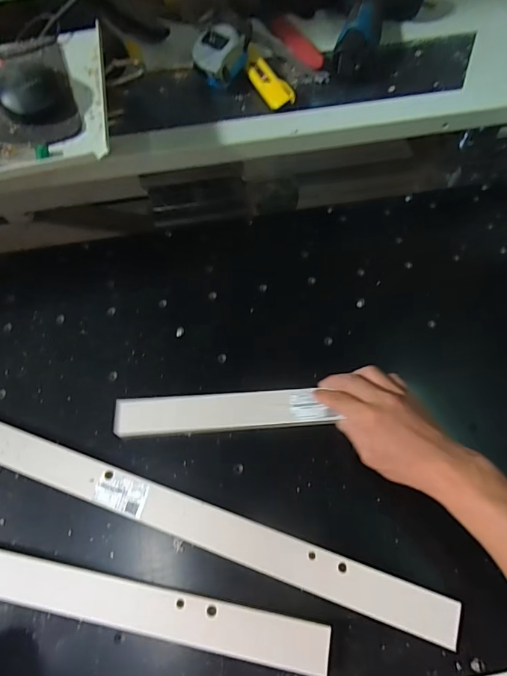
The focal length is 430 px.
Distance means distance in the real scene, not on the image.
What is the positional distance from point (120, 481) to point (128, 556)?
3.05 inches

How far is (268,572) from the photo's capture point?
1.437ft

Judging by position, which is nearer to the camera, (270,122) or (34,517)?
(34,517)

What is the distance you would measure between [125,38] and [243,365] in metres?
0.488

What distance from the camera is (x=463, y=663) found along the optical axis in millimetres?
417

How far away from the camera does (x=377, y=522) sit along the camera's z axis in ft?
1.537

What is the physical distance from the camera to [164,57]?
0.616 m

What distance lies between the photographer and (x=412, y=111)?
572 mm

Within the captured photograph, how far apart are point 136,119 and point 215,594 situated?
601mm

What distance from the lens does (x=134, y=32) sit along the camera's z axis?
61.0 centimetres

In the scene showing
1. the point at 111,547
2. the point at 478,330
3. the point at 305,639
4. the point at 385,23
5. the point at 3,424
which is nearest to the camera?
the point at 305,639

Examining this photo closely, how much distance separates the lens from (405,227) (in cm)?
64.7

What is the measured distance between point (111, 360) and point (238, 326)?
0.563 ft

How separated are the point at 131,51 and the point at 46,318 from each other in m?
0.391

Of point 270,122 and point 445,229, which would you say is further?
point 445,229

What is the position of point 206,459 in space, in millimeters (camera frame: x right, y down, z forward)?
(-55, 143, 505)

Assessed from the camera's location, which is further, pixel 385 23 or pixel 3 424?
pixel 385 23

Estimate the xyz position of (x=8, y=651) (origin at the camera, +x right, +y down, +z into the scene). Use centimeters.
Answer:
(-24.5, 31.3, 43.0)

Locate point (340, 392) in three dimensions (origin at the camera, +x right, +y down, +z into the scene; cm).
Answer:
(9.8, 6.1, 48.3)

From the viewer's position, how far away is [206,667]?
1.375 ft

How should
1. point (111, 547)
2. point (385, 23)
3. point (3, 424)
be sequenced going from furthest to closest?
point (385, 23), point (3, 424), point (111, 547)

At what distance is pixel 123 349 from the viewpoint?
56.7cm

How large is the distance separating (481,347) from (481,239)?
18.0cm
